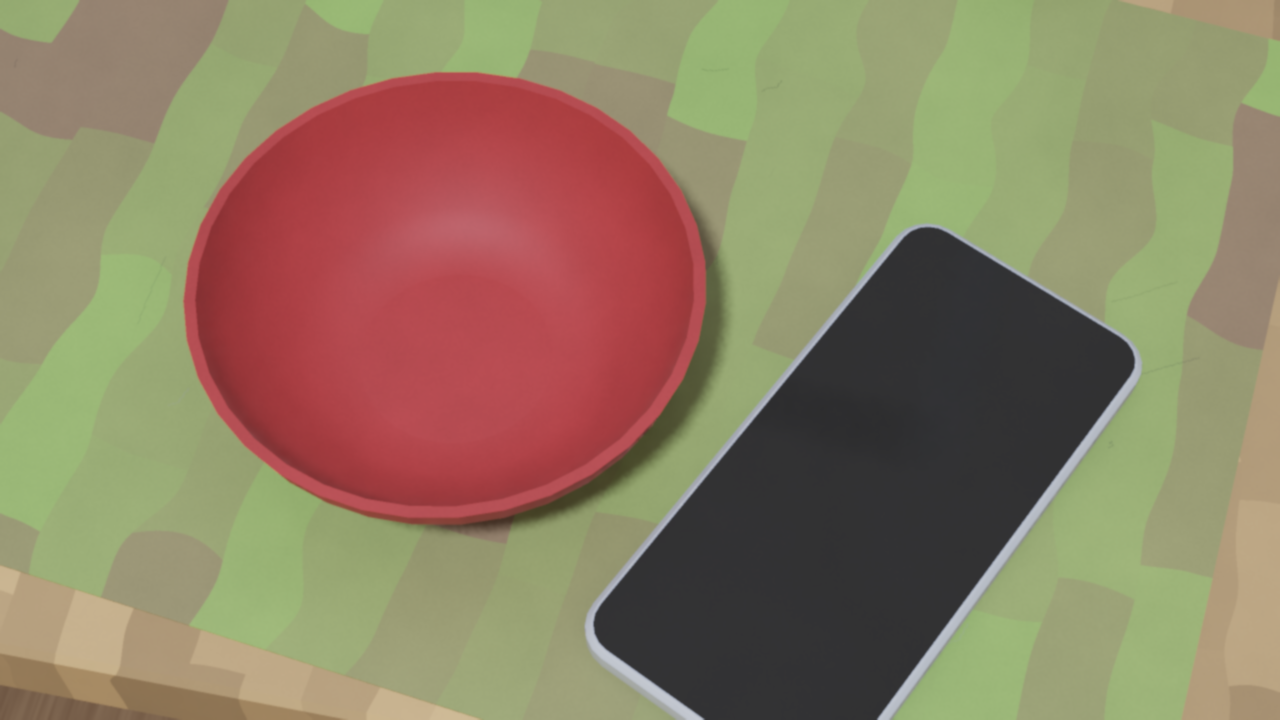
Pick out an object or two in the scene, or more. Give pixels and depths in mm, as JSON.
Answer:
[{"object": "phone", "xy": [867, 494], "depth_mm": 564}]

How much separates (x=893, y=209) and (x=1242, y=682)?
162mm

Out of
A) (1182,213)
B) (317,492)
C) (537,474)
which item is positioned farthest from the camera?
(1182,213)

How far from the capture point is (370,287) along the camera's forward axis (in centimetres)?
59.9

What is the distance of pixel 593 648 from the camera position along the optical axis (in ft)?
1.788

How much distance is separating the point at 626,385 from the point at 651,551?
45mm

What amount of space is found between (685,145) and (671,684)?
0.548 feet

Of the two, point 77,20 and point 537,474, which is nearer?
point 537,474

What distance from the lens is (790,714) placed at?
53.5cm

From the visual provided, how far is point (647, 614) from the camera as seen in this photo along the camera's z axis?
548 mm

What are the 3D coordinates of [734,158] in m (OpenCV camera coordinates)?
(0.027, -0.057, 0.626)

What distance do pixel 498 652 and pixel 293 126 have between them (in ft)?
0.488

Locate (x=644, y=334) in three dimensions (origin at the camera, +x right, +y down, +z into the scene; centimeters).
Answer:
(0.1, -0.7, 57.7)

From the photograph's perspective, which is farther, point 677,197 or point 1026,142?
point 1026,142

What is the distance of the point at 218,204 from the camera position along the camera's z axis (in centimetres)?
56.7

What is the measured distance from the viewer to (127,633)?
1.821ft

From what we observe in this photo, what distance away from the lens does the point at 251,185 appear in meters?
0.575

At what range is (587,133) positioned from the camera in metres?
0.586
